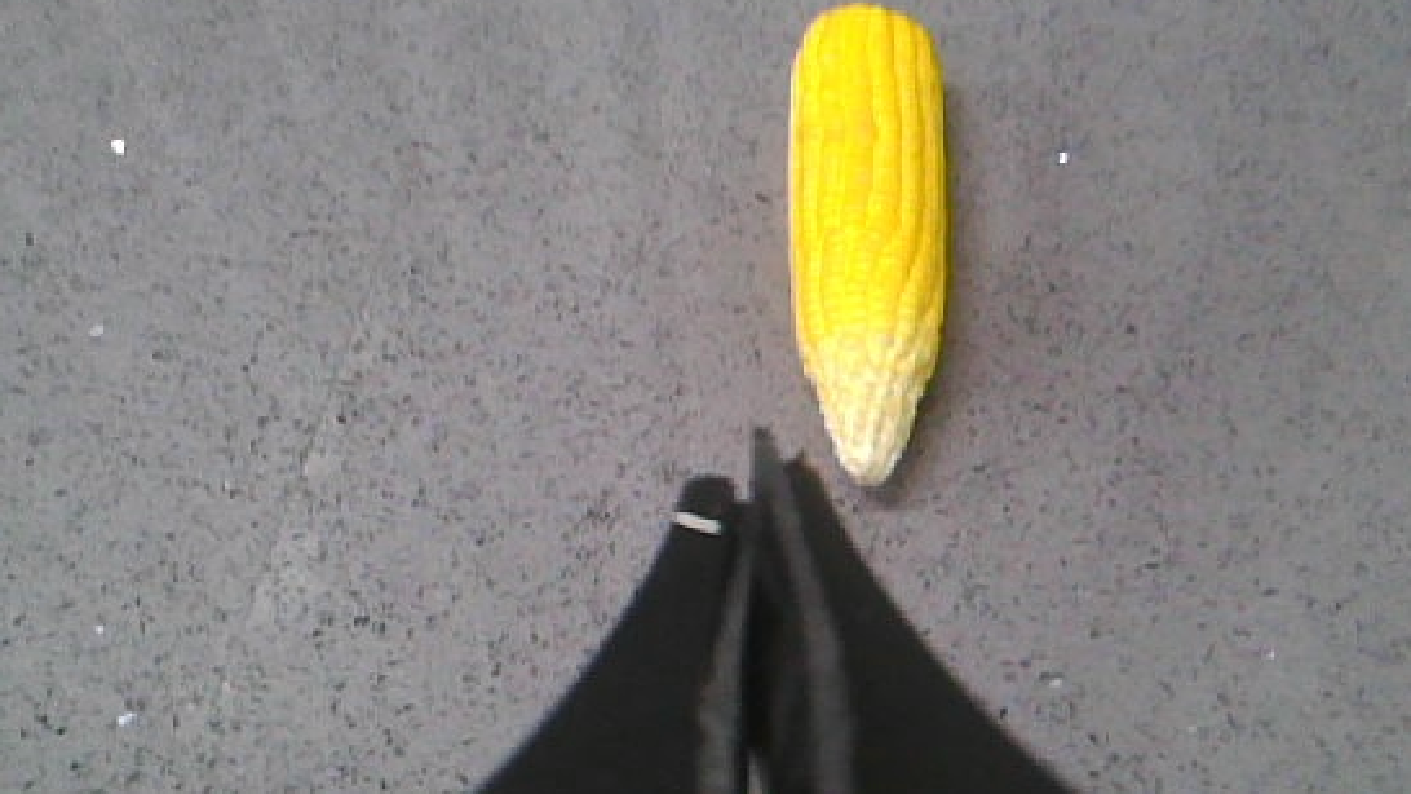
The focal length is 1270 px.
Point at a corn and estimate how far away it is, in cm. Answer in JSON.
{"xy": [864, 140], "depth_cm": 38.2}
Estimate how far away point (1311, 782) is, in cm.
28.7
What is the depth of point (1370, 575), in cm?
32.4
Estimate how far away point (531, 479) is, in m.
0.350
